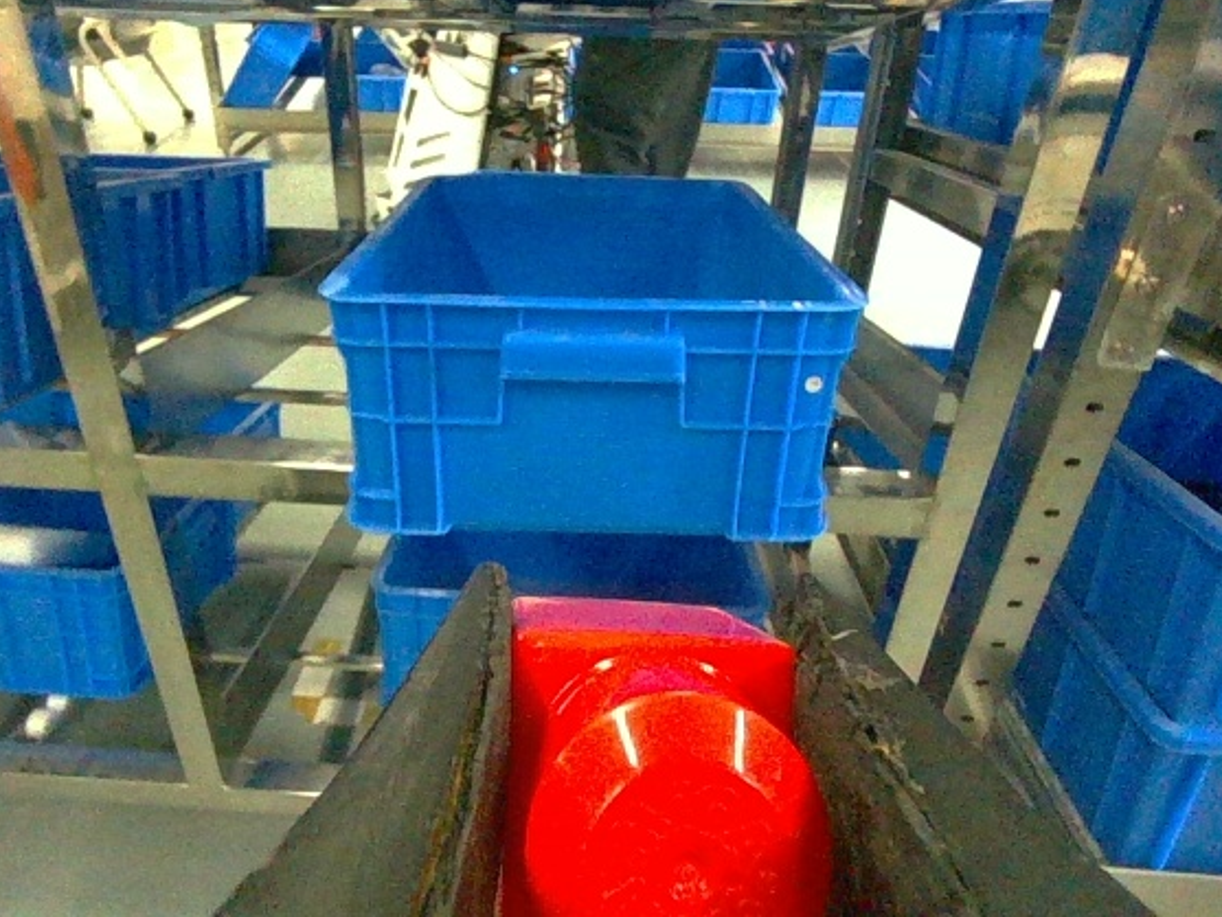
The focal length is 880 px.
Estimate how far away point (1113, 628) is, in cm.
77.5
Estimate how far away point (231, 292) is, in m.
1.260
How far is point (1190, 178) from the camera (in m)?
0.573
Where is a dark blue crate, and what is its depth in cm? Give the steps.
Location: (582, 352)
Endpoints: (344, 351), (844, 360)
Size in pixels = sqrt((844 - 344)**2 + (360 - 351)**2) = 500 px
True size ~ 29.7 cm
Depth = focal length * true size / size in pixels = 880 * 29.7 / 500 = 52.3 cm
